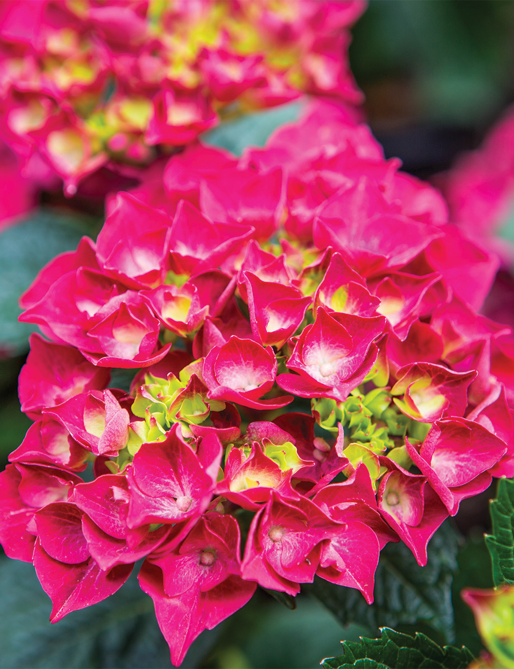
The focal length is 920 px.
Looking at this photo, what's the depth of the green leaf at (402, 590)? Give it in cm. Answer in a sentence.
In this image, the depth of the green leaf at (402, 590) is roughly 29.8 cm.

